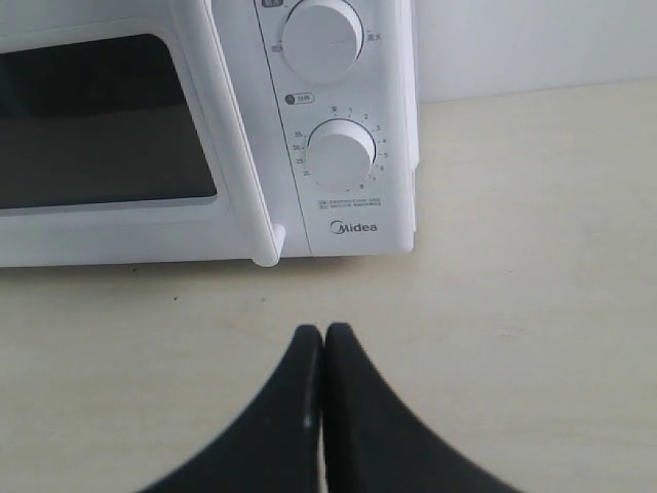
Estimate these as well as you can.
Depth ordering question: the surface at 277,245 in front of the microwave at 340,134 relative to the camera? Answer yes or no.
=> No
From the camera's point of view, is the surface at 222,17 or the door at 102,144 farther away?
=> The door at 102,144
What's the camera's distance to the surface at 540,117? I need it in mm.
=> 552 mm
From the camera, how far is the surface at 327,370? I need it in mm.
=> 94 mm
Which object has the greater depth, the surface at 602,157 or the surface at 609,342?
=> The surface at 602,157
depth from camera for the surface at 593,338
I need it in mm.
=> 309 mm
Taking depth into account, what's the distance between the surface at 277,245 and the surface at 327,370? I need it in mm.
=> 274 mm
